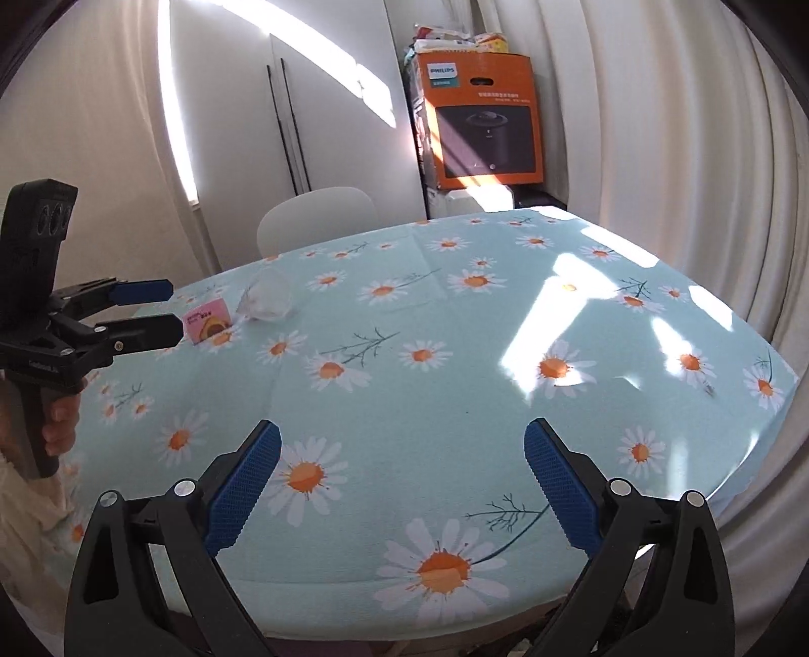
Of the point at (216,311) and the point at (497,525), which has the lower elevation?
The point at (497,525).
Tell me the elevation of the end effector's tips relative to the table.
0.051m.
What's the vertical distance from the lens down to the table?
0.154m.
